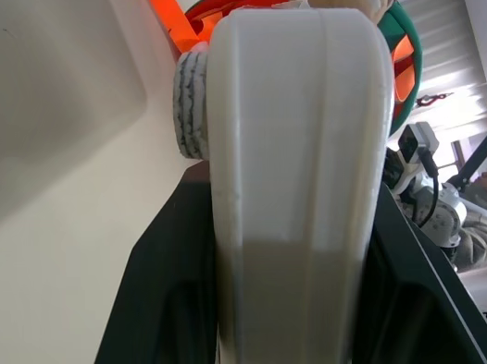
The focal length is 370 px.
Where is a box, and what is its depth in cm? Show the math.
Location: (299, 151)
Endpoints: (211, 185), (380, 185)
Size in the image = 380 - 211 = 169 px
Actual size ≈ 2.7 cm
Depth = focal length × actual size / size in the image = 370 × 2.7 / 169 = 5.9 cm
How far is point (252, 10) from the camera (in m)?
0.062
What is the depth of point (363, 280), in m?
0.060
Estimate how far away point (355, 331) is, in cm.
6.2
